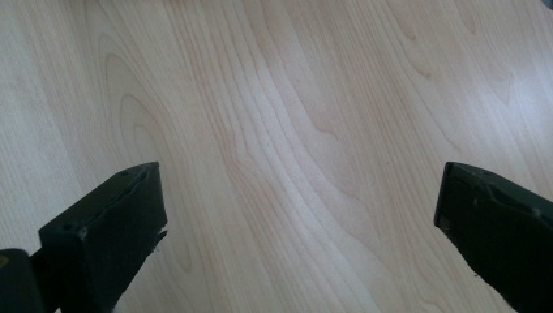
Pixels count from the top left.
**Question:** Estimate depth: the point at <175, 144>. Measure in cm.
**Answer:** Roughly 19cm.

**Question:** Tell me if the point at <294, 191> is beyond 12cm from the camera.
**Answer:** Yep.

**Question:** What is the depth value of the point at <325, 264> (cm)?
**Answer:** Roughly 20cm.

